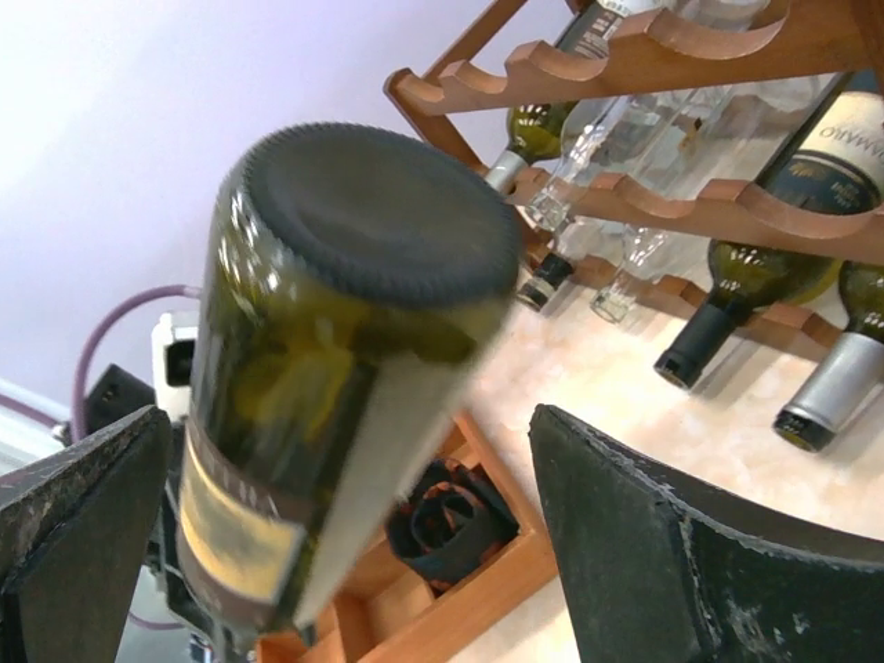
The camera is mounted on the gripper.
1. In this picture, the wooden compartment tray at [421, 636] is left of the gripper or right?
right
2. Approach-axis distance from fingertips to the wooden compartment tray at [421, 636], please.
approximately 0.029m
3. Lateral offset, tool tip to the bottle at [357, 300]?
right: 0.002m
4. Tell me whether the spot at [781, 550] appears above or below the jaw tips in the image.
below
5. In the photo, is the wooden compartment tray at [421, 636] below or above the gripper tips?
below
